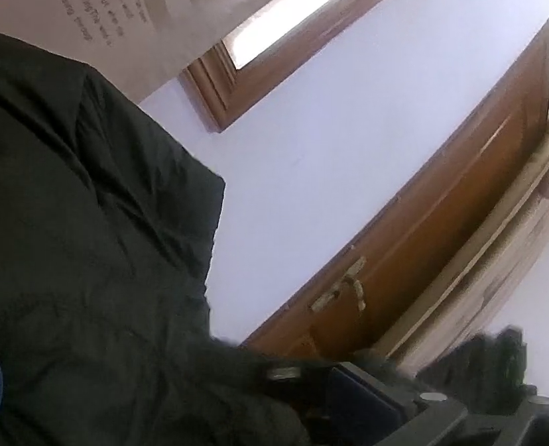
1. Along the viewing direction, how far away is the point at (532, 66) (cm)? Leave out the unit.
139
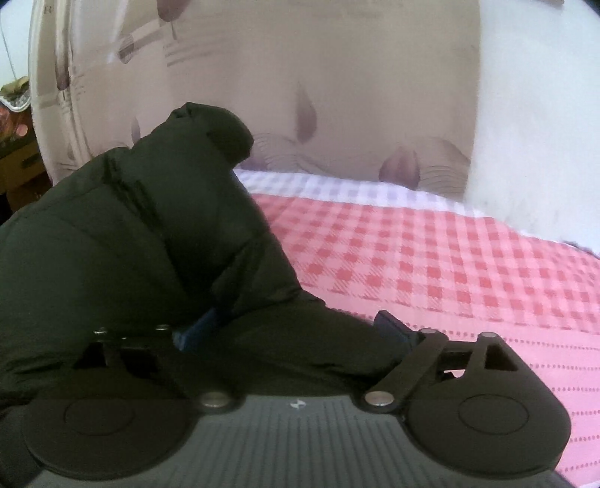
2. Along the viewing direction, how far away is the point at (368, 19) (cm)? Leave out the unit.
23
